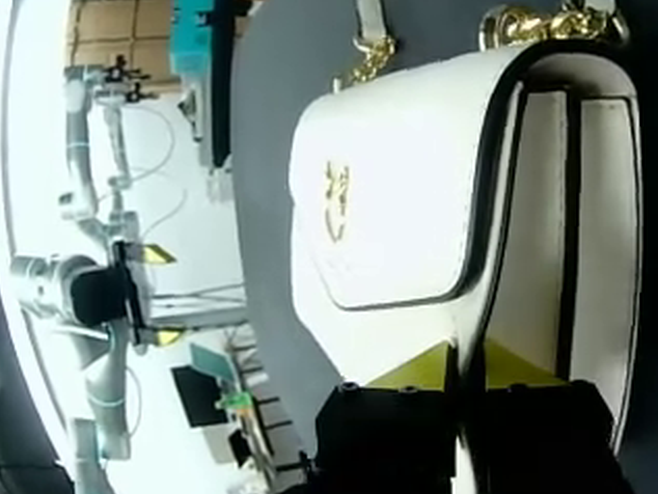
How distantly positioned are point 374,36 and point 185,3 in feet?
4.80

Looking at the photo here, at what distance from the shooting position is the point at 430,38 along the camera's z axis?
0.654ft

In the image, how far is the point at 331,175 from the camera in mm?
175

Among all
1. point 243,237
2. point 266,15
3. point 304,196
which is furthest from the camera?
point 243,237

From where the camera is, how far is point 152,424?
3.36 m

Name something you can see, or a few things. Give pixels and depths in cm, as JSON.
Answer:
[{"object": "bag", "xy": [443, 202], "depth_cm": 10.5}]

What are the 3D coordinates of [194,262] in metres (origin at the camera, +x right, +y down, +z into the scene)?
(-0.998, 0.137, 3.125)

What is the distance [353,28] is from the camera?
0.28 meters

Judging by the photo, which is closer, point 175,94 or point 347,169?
point 347,169

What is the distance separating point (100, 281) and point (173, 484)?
378.7 cm

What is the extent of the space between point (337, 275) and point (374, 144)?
0.05 meters

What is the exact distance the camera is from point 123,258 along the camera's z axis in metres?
0.54

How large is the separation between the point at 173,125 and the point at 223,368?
1.73 metres

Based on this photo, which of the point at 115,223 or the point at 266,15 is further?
the point at 115,223

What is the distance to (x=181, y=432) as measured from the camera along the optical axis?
3.45 metres

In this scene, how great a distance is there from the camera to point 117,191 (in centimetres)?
227.4

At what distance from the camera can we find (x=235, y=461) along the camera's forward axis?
3580mm

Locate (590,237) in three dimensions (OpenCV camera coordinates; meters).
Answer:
(0.072, -0.001, 0.107)
